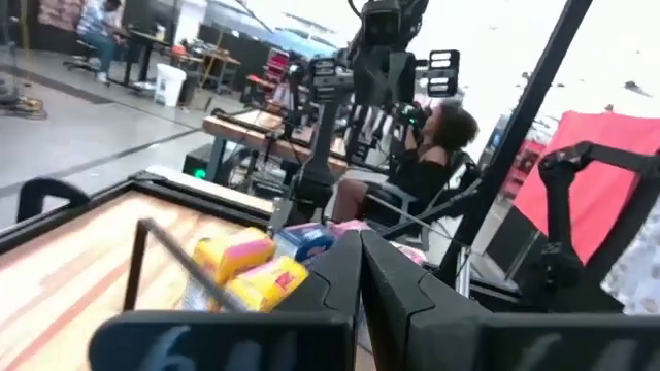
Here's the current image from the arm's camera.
(1) Depth estimate for the spot at pixel (x=42, y=211), please. I need it in metres.
Solution: 0.56 metres
(2) depth of the table at (x=273, y=141)
I need it in metres.
Solution: 1.76 metres
(3) Identify whichever of the spot at pixel (x=112, y=82) and the spot at pixel (x=129, y=120) lies farther from the camera.
Solution: The spot at pixel (x=112, y=82)
(4) Which sits closer to the camera, the spot at pixel (x=627, y=211) or the spot at pixel (x=277, y=234), in this frame?
Solution: The spot at pixel (x=277, y=234)
(5) Where along the depth axis is the spot at pixel (x=113, y=46), counting from the camera, in metres?
Solution: 5.07 metres
